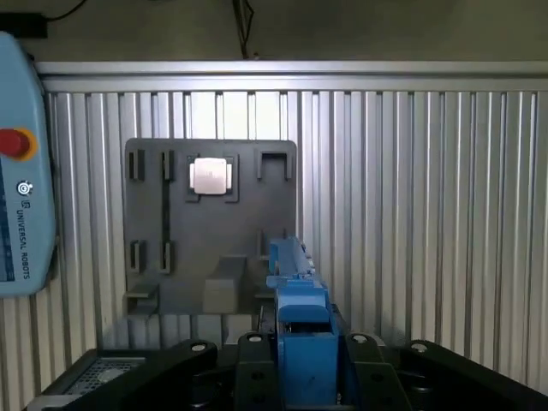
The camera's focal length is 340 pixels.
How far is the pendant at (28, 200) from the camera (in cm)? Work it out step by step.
Actual size ≈ 27.4 cm
Edges: (28, 56), (28, 295)
Size in the image = 295 − 56 = 239 px
Depth = focal length × actual size / size in the image = 340 × 27.4 / 239 = 39.0 cm
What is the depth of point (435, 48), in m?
1.231
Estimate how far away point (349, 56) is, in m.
1.222
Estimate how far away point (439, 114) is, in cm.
42.1
